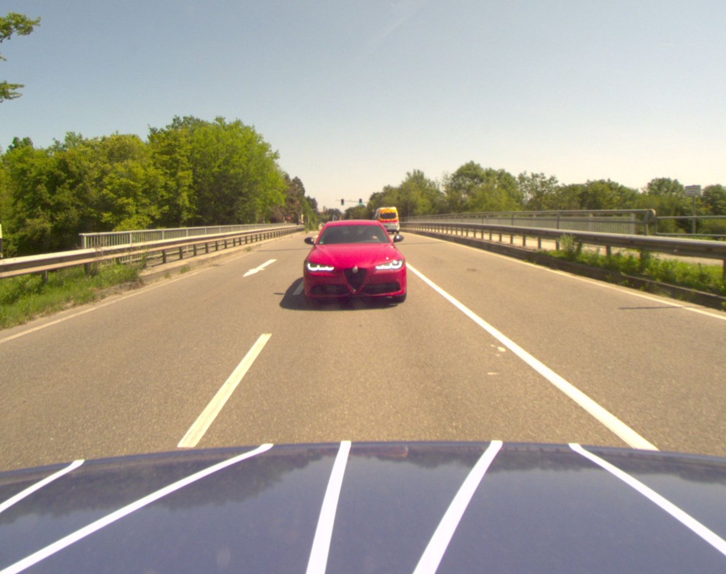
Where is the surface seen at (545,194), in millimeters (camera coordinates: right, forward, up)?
(27835, 68207, 14392)

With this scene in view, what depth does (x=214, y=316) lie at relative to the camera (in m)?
7.72

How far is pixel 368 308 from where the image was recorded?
8.09m

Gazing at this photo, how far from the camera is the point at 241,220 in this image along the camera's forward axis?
186 ft

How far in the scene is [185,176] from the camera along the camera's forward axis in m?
47.0

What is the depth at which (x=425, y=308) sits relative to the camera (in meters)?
8.01

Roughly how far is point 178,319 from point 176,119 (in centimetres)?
6403

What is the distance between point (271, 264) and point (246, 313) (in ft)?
27.2

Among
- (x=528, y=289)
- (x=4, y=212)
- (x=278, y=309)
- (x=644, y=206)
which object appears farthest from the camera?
(x=644, y=206)

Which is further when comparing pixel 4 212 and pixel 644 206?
pixel 644 206

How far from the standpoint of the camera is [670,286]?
8400 mm

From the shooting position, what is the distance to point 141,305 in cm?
893

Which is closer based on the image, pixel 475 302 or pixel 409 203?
pixel 475 302

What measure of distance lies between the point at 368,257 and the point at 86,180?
145ft

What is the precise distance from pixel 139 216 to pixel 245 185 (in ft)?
56.4

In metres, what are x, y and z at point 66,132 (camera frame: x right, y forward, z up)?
(-45.90, 64.25, 23.66)

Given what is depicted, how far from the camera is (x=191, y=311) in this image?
27.0 ft

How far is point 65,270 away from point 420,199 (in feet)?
191

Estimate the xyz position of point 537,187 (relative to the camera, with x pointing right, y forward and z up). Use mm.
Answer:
(26328, 67194, 15170)

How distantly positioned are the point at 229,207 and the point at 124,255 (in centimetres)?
4501

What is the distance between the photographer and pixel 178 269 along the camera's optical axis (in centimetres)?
1303

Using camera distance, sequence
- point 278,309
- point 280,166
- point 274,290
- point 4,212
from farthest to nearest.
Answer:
point 280,166, point 4,212, point 274,290, point 278,309

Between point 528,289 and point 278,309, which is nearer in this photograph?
point 278,309
